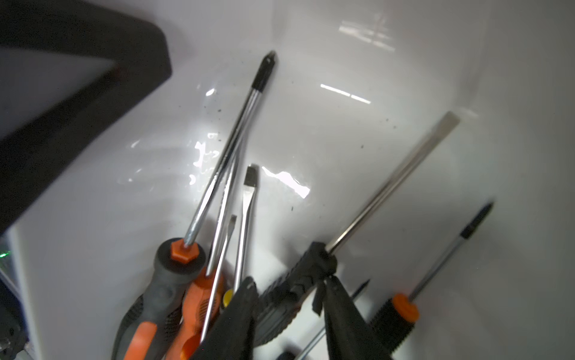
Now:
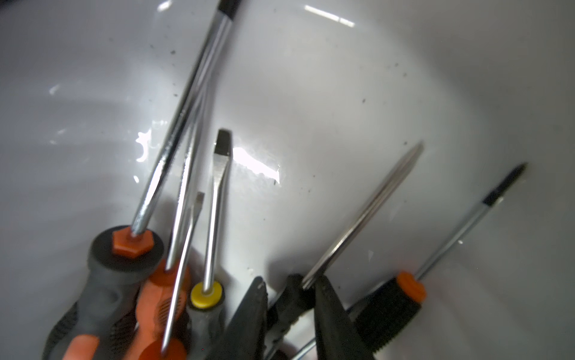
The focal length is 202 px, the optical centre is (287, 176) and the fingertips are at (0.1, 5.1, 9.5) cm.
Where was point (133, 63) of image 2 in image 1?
[191, 120]
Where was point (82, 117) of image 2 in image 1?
[153, 159]
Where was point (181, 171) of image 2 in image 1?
[221, 198]
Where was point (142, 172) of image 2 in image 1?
[193, 195]
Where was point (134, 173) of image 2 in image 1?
[188, 196]
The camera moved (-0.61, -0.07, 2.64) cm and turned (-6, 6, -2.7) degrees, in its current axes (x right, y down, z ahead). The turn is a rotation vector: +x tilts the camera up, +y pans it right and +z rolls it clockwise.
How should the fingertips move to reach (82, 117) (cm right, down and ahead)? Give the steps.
In image 1: (153, 159)
Lens distortion: small
Corrected for the turn = (153, 159) rotated by (6, -6, 2.7) degrees = (119, 128)
Parallax in x = 119 - 82 = 37 px
Pixels from centre = 119 - 287 = -168 px
Depth = (focal length × move right - pixels from centre × move ahead) / parallax = (202 × (-0.61) - (-168) × 2.64) / 37 = (-123.22 - (-443.52)) / 37 = 320.3 / 37 = 8.7 cm
Right of the camera ≈ -8.9 cm
Down from the camera ≈ -2.3 cm
From the fingertips = (right, down, depth) - fingertips = (-8.9, -2.3, 8.7) - (0.1, 5.1, 9.5) = (-9.0, -7.4, -0.8) cm
Would the fingertips close on that exact spot? no
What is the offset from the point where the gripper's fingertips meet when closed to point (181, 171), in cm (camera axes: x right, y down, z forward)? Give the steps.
In image 1: (221, 198)
Lens distortion: small, but non-square pixels can throw off triangulation
Estimated depth ≈ 9.5 cm
Right of the camera = (x - centre x) × depth / focal length = (181 - 287) × 9.5 / 202 = -5.0 cm
Down from the camera = (y - centre y) × depth / focal length = (171 - 176) × 9.5 / 202 = -0.2 cm
From the fingertips = (right, down, depth) - fingertips = (-5.0, -0.2, 9.5) - (0.1, 5.1, 9.5) = (-5.1, -5.3, 0.0) cm
Would the fingertips close on that exact spot? no
